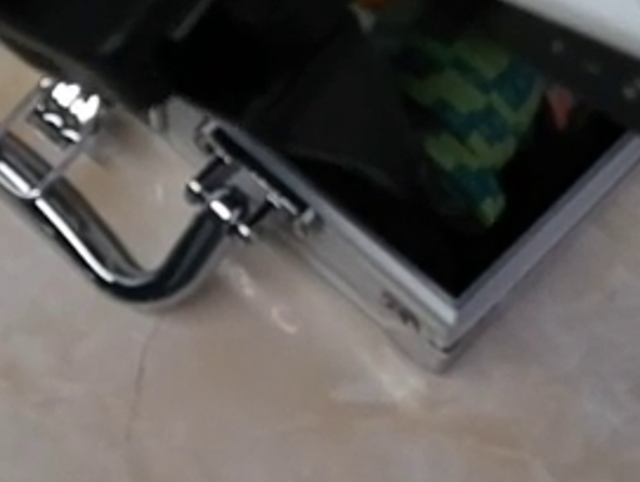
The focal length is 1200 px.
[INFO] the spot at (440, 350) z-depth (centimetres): 26
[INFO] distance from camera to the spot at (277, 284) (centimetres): 28
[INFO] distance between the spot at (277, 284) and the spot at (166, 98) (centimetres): 12
